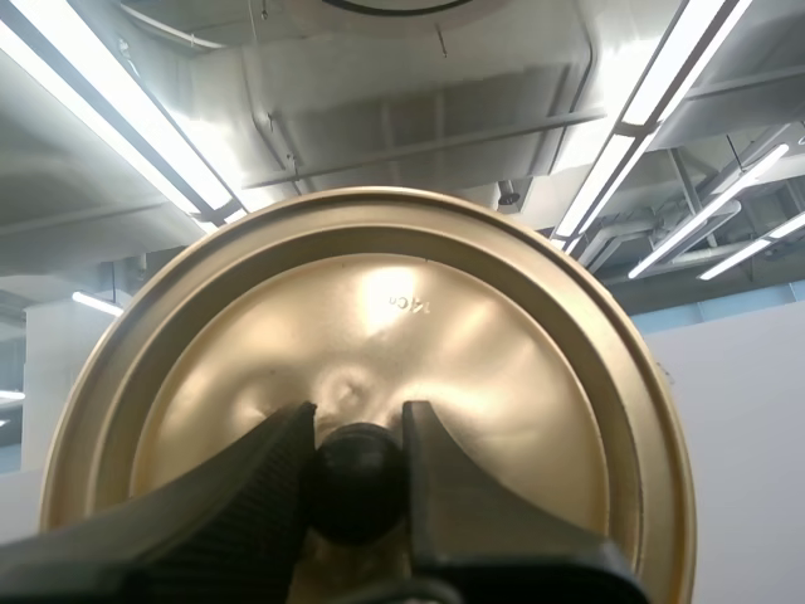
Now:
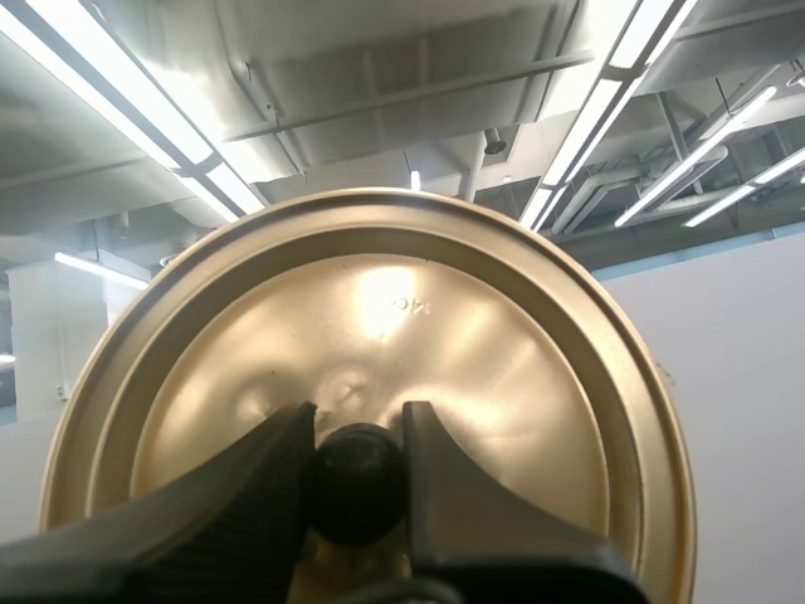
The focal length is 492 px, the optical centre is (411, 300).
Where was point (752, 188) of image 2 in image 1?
[767, 242]
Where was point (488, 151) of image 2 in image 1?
[502, 202]
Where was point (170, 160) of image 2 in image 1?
[190, 205]
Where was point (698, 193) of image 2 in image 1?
[712, 246]
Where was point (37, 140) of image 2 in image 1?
[65, 184]
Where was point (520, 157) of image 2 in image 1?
[533, 209]
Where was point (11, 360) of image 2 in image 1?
[21, 397]
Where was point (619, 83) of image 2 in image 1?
[632, 139]
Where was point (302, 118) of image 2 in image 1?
[320, 168]
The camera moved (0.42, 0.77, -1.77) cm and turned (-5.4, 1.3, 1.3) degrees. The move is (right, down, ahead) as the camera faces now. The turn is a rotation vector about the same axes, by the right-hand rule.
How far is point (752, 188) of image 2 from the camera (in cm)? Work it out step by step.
Same point in image 1: (767, 242)
Lens distortion: small
With the camera's turn undone = (767, 242) rotated by (5.4, -1.3, -1.3) degrees = (754, 188)
Disparity in x = 754 − 752 = 2 px, too small to triangulate
Depth by eye ≈ 427.8 cm
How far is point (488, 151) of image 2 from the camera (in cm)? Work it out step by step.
Same point in image 1: (502, 202)
Lens distortion: small
With the camera's turn undone = (502, 202) rotated by (5.4, -1.3, -1.3) degrees = (490, 151)
Disparity in x = 490 − 488 = 2 px, too small to triangulate
Depth by eye ≈ 316.6 cm
